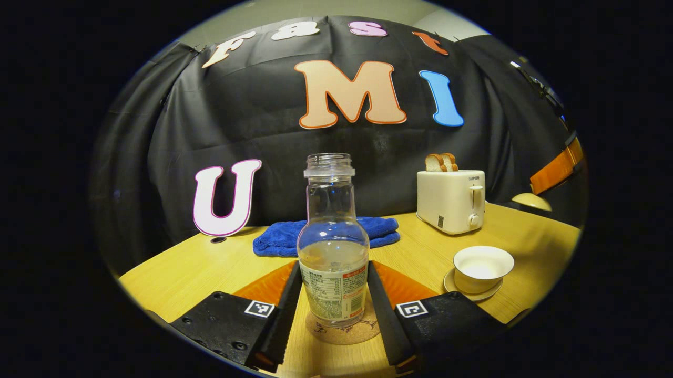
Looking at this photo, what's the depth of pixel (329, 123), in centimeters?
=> 45.5
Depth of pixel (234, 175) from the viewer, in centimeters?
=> 50.3
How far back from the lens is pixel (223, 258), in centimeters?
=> 29.1
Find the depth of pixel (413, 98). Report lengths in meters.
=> 0.453
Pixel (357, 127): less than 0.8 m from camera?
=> yes
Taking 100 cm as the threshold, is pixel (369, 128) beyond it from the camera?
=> no
